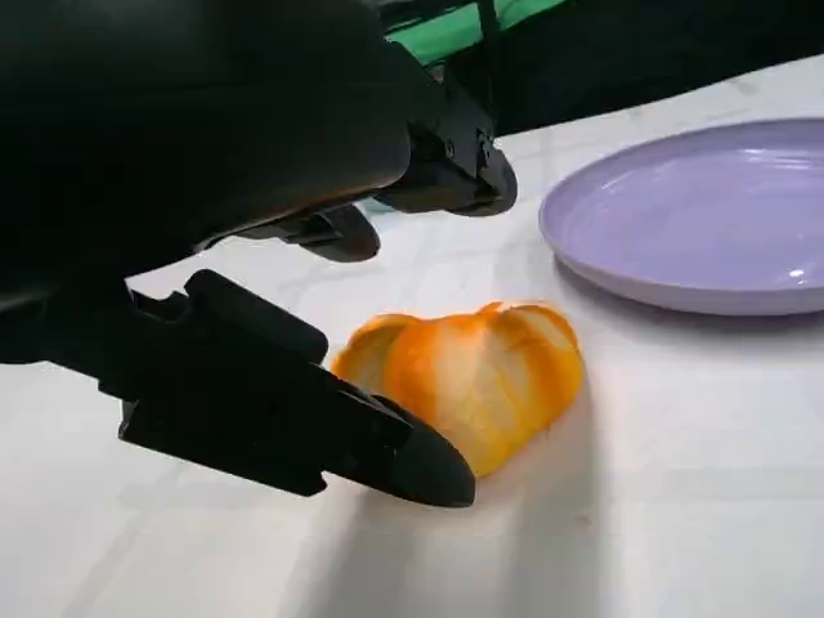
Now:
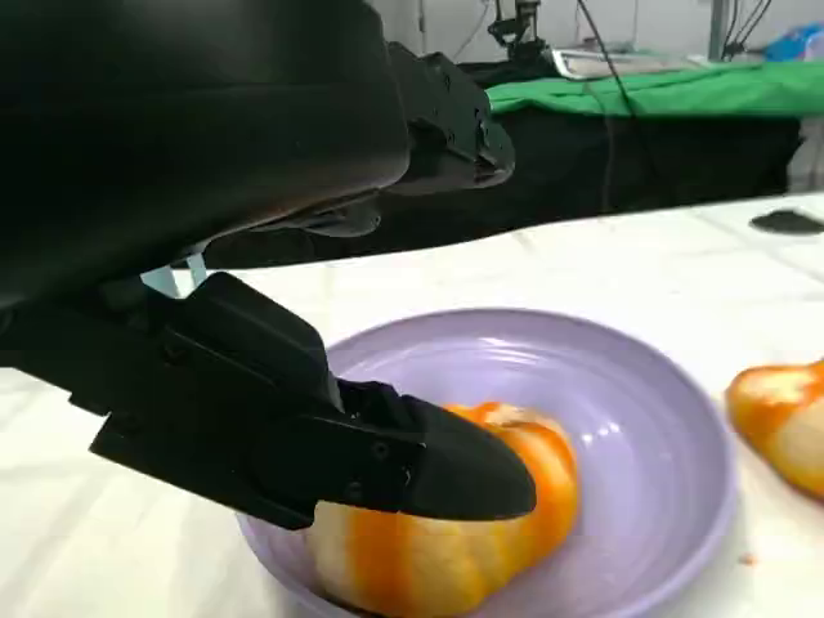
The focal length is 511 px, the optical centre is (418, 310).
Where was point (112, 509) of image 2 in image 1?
[437, 288]
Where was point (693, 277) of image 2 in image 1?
out of view
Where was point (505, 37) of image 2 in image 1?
out of view
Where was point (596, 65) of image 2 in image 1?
out of view
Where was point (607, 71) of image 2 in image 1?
out of view
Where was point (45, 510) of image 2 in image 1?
[388, 292]
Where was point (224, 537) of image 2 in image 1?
[533, 294]
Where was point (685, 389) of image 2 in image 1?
out of view
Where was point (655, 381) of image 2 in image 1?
out of view
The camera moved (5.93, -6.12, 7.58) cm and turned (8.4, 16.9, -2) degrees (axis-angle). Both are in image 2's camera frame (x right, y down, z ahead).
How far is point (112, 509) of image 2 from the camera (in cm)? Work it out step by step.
Match in image 1: (437, 288)
Lens distortion: small
Corrected for the turn = (437, 288) rotated by (-8.4, -16.9, 2) degrees = (282, 362)
Disparity in x = 282 - 112 = 170 px
Pixels from centre = 282 - 418 = -136 px
Depth = (focal length * move right - pixels from centre * move ahead) / disparity = (511 * 5.93 - (-136) * 7.58) / 170 = (3030.23 - (-1030.88)) / 170 = 4061.11 / 170 = 23.9 cm
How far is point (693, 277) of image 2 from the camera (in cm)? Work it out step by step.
Match in image 1: out of view, so can't triangulate
Depth ≈ 37.8 cm
